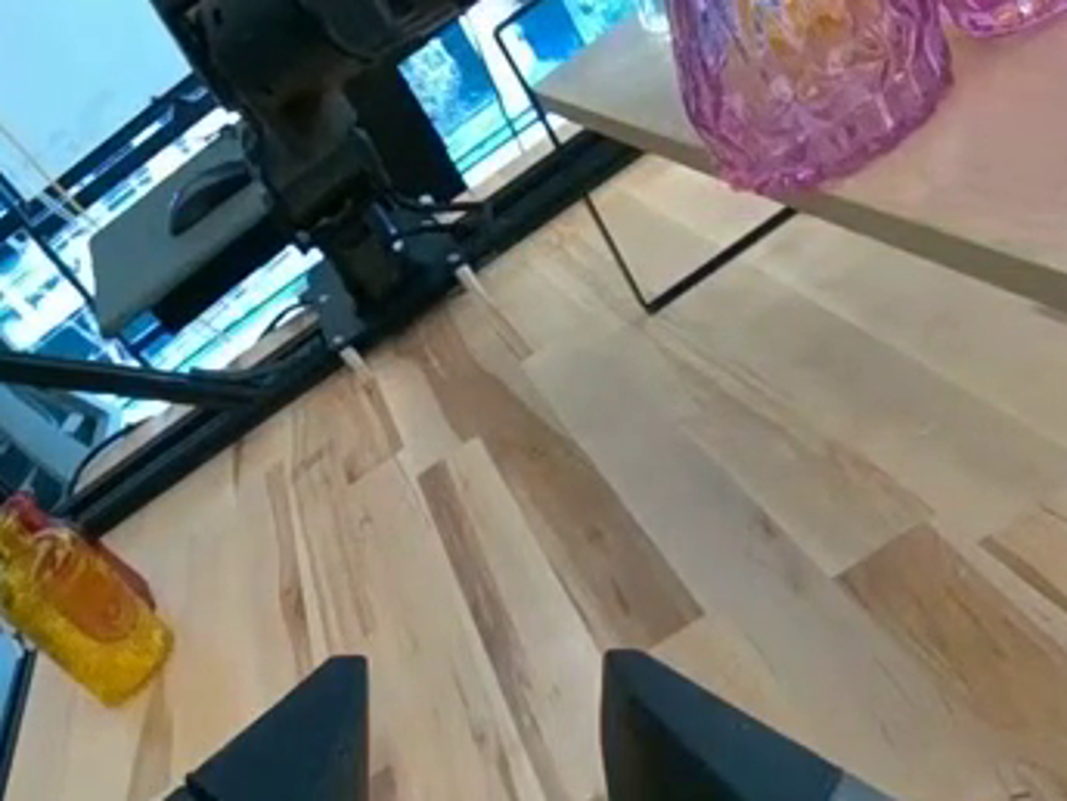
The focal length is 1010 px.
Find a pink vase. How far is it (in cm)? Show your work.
Position in the image: (811, 38)
Edges: (680, 79), (950, 79)
Apparent span = 950 - 680 = 270 px
Physical span ≈ 7.3 cm
Distance from the camera = focal length * physical span / apparent span = 1010 * 7.3 / 270 = 27.3 cm
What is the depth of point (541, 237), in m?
0.76
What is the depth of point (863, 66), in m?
0.27
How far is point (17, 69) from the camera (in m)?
3.23
